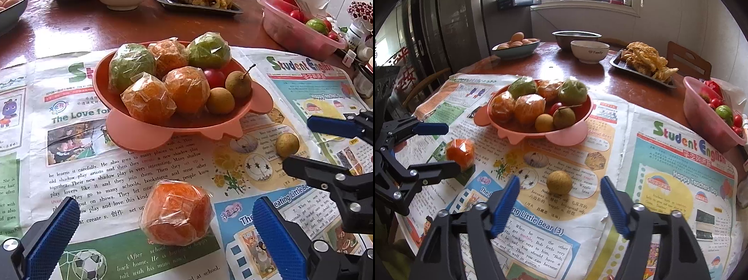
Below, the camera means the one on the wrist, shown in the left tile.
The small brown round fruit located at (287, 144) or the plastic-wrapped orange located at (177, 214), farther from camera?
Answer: The small brown round fruit.
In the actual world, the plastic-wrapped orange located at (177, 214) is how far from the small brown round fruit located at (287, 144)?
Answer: 127 millimeters.
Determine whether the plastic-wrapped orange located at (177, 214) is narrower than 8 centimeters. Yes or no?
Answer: Yes.
